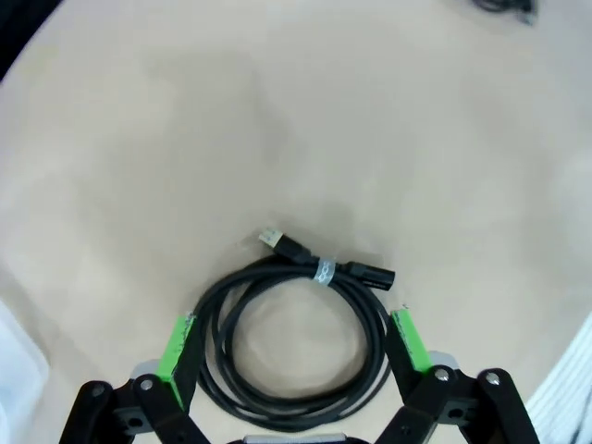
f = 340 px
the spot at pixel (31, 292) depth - 8.7 inches
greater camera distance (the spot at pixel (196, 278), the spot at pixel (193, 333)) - the spot at pixel (196, 278)
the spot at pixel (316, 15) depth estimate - 8.7 inches
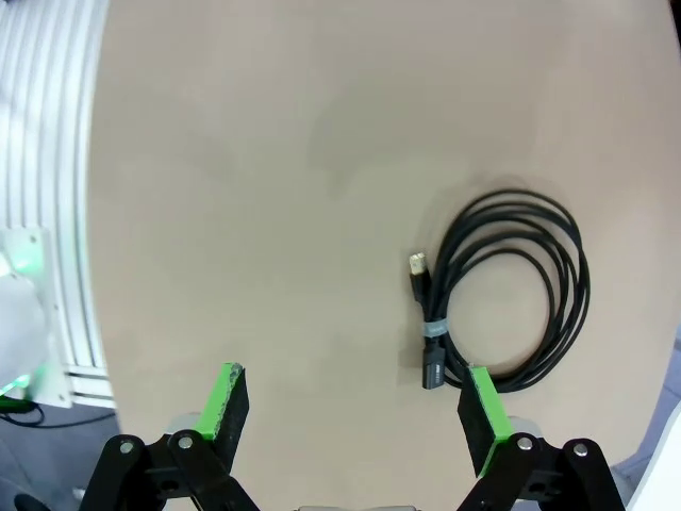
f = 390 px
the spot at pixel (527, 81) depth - 10.2 inches
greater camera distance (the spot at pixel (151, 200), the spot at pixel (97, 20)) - the spot at pixel (97, 20)
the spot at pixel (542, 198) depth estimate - 10.5 inches
